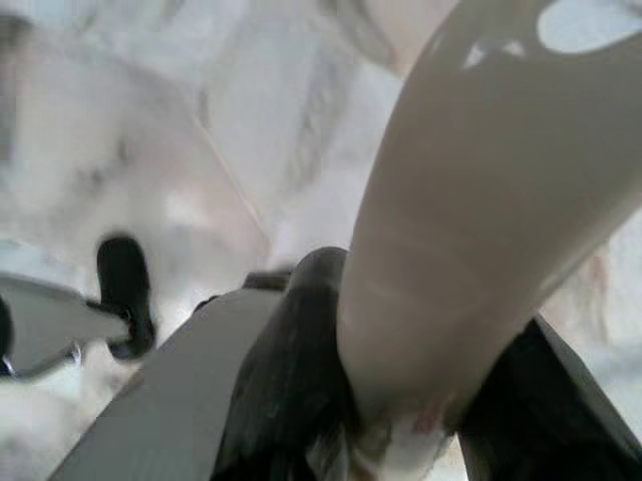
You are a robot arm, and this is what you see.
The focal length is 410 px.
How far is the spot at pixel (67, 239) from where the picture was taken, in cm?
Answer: 62.3
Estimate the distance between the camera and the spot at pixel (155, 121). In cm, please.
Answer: 60.8
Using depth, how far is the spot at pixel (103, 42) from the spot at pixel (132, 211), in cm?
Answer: 25.0
